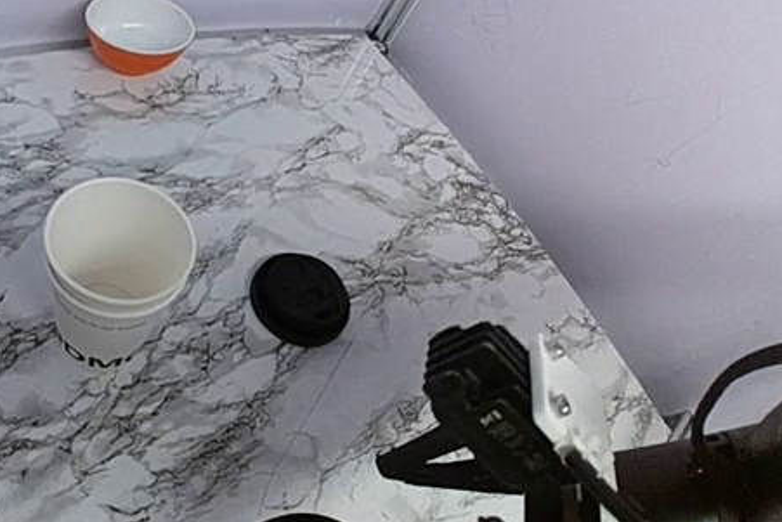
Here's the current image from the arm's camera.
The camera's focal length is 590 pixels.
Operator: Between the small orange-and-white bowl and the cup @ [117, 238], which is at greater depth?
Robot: small orange-and-white bowl
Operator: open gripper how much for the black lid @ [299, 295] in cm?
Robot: 8.7
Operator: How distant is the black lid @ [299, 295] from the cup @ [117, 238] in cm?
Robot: 17.7
